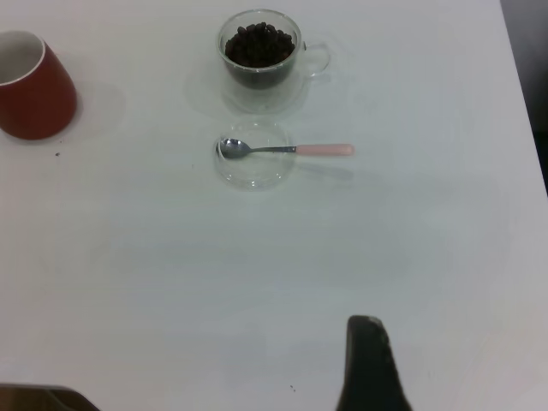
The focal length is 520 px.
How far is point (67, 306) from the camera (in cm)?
47.9
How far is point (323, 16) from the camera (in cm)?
65.5
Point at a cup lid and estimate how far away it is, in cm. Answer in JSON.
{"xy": [253, 175], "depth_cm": 54.2}
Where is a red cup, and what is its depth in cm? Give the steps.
Location: (30, 90)
Opposite edges: (38, 37), (38, 139)
Size in the image = 139 - 37 = 102 px
True size: about 10.4 cm
Depth = focal length * true size / size in the image = 520 * 10.4 / 102 = 53.0 cm
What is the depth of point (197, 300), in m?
0.48
